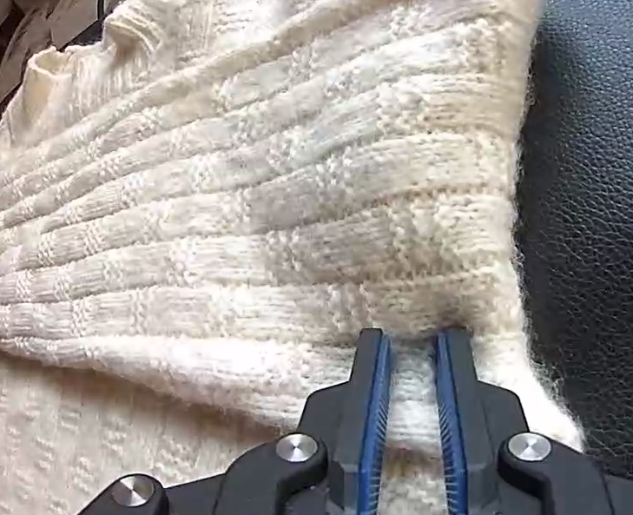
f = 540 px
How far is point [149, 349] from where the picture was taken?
Roughly 163 millimeters.
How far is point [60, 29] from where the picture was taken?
Roughly 671 millimeters.
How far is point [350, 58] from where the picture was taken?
Roughly 149 millimeters.
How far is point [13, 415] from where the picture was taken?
Roughly 221 millimeters.
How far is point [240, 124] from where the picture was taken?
Roughly 176 millimeters.
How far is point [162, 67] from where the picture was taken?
Roughly 233 millimeters.
